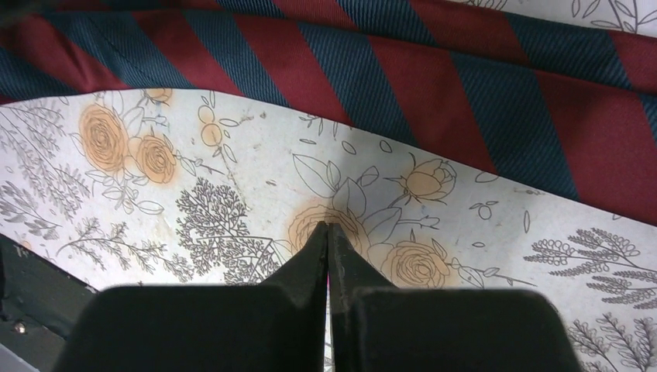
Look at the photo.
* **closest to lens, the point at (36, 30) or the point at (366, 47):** The point at (366, 47)
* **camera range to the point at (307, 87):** 5 inches
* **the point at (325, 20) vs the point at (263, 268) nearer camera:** The point at (325, 20)
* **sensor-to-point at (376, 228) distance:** 6 inches
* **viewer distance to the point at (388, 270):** 6 inches
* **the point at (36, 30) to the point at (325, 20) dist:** 6 inches
